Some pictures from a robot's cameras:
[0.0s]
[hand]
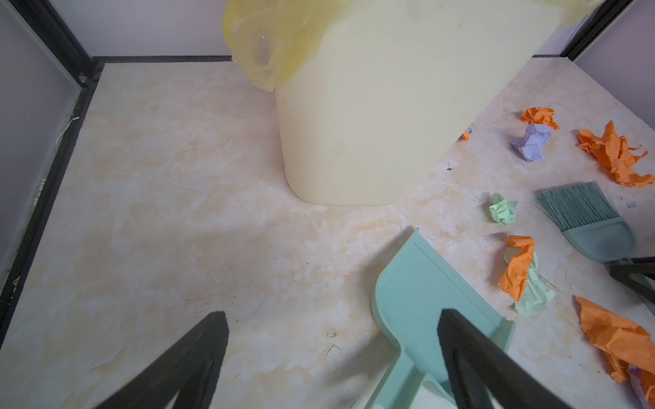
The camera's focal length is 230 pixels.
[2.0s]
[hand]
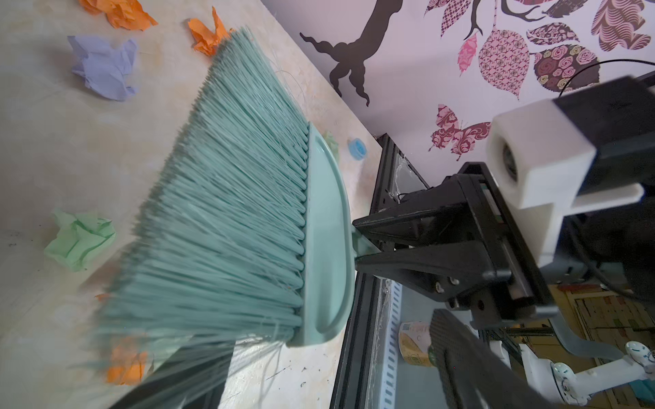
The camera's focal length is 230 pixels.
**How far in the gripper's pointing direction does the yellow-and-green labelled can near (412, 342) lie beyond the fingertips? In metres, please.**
0.182 metres

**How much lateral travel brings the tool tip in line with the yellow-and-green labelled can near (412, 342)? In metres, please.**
right by 0.145 metres

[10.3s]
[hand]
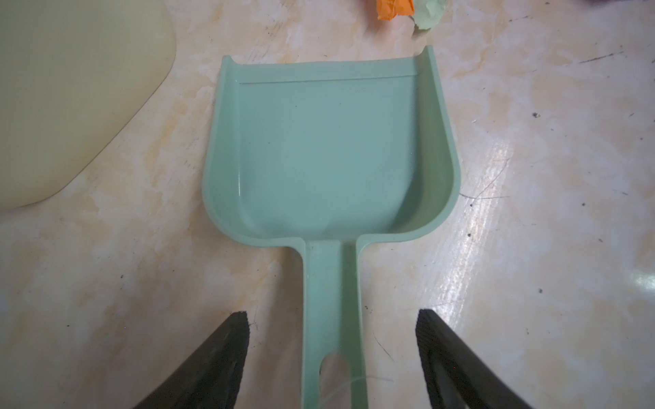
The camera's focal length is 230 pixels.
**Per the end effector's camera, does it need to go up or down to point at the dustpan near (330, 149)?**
up

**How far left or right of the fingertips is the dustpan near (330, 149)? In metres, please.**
right by 0.002 metres

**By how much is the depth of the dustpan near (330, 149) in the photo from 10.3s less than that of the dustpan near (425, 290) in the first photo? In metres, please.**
0.121 metres

